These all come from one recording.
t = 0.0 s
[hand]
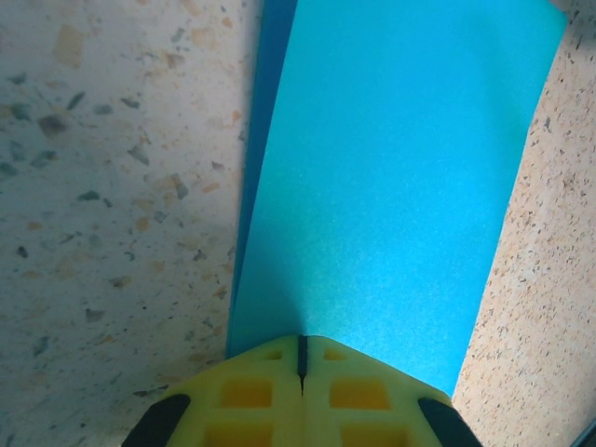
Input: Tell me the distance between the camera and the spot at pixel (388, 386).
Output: 0.066 metres
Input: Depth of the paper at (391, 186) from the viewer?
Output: 0.095 metres
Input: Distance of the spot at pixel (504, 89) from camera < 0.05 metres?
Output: No
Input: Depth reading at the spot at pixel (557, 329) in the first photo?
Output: 0.203 metres
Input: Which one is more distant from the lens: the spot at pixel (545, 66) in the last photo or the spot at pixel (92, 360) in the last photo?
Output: The spot at pixel (545, 66) in the last photo
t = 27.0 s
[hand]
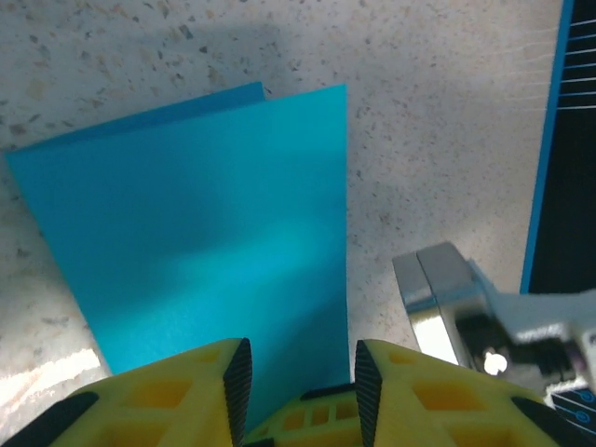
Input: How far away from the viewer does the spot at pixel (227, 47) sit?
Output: 0.131 metres
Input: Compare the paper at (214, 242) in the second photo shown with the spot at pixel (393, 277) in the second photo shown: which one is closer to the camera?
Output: The paper at (214, 242) in the second photo shown
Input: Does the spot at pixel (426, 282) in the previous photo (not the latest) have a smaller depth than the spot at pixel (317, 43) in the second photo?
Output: Yes
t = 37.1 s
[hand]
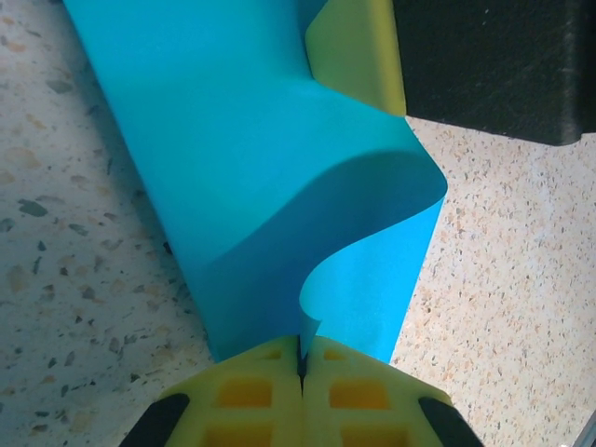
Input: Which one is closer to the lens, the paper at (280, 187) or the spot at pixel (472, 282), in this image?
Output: The paper at (280, 187)
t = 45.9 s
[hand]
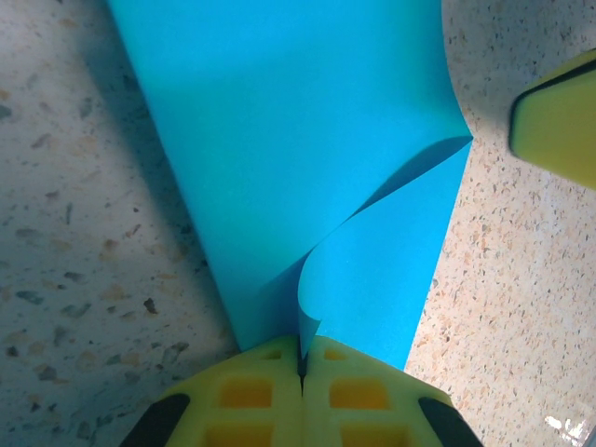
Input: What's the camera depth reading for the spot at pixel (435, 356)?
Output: 0.132 metres
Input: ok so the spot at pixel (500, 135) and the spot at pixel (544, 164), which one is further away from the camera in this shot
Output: The spot at pixel (500, 135)
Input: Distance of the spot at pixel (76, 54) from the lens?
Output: 0.061 metres
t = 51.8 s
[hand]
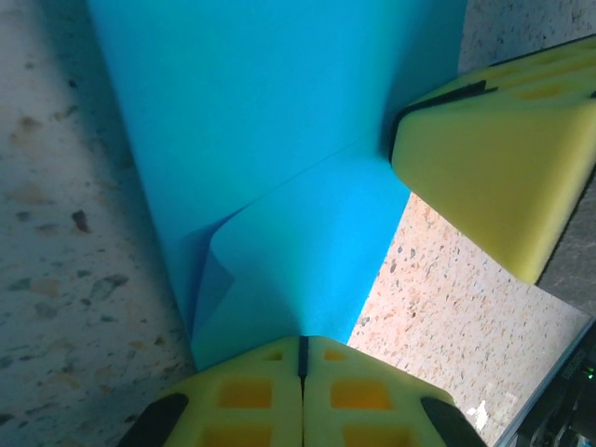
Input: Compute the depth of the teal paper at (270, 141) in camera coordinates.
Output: 0.069 metres
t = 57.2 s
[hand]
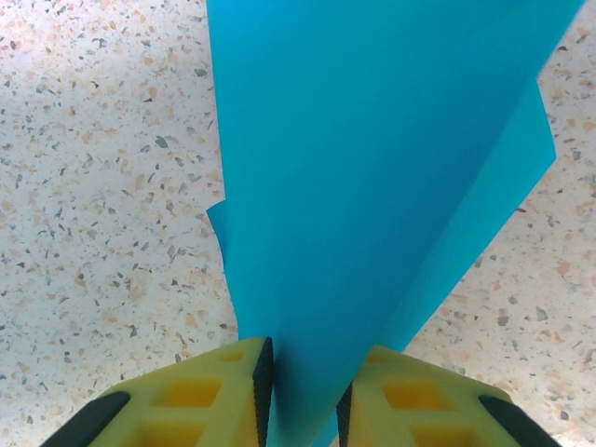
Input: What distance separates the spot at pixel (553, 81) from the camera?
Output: 0.102 metres
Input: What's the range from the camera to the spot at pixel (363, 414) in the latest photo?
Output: 0.060 metres
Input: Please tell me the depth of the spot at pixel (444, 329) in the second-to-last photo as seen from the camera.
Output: 0.149 metres
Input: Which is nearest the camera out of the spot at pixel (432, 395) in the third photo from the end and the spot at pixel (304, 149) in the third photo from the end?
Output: The spot at pixel (432, 395) in the third photo from the end
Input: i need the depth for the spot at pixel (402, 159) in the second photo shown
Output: 0.229 metres
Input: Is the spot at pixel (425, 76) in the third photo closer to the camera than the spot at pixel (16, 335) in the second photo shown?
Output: Yes
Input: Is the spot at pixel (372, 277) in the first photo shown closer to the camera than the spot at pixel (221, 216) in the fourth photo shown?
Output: No
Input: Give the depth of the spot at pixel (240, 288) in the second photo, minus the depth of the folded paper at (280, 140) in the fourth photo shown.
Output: 0.058 metres
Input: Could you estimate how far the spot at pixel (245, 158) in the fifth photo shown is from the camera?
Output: 0.066 metres
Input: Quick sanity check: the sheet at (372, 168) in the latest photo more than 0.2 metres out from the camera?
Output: No
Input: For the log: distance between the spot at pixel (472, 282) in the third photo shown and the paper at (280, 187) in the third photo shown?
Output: 0.113 metres
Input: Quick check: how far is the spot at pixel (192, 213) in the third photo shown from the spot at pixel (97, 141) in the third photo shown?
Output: 0.026 metres
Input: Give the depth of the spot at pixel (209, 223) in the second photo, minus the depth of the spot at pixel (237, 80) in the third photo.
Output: 0.032 metres
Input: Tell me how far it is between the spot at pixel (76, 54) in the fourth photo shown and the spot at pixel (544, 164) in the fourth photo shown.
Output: 0.100 metres
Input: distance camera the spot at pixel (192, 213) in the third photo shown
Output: 0.090 metres
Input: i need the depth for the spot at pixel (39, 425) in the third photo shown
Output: 0.078 metres
